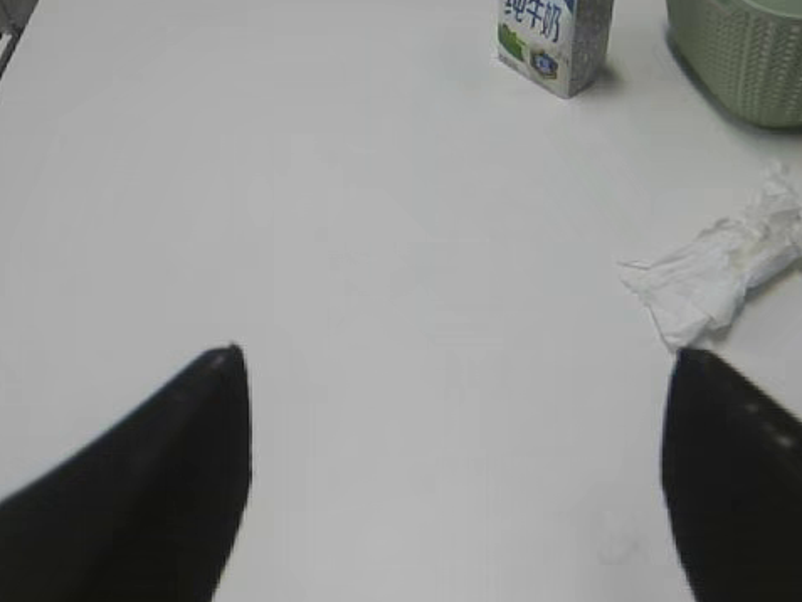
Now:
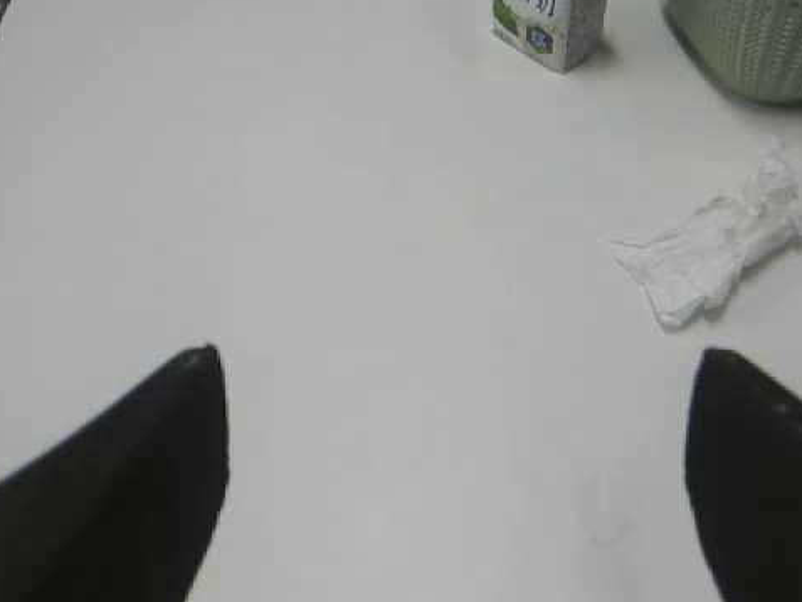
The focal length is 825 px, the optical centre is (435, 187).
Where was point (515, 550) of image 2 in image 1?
[522, 571]
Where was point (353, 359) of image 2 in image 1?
[361, 379]
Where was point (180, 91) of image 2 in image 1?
[190, 116]
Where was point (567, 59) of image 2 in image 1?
[571, 85]
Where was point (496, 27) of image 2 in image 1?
[501, 53]
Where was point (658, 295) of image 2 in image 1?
[663, 316]
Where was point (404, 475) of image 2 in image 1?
[411, 495]
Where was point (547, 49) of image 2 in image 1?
[552, 75]
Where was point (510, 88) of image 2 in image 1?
[515, 112]
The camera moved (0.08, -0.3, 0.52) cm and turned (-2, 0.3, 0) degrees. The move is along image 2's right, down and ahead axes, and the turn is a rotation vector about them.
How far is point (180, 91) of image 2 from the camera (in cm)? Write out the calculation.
Same point in image 1: (190, 116)
Lens distortion: small
With the camera's turn undone = (190, 116) rotated by (2, -0.3, 0) degrees = (184, 87)
Parallax in x = 184 − 180 = 4 px, too small to triangulate
Estimated depth ≈ 50.2 cm
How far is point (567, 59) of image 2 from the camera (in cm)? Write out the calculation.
Same point in image 1: (571, 85)
Lens distortion: small
With the camera's turn undone = (571, 85) rotated by (2, -0.3, 0) degrees = (567, 56)
Parallax in y = 56 − 59 = -3 px, too small to triangulate
Estimated depth ≈ 49.1 cm
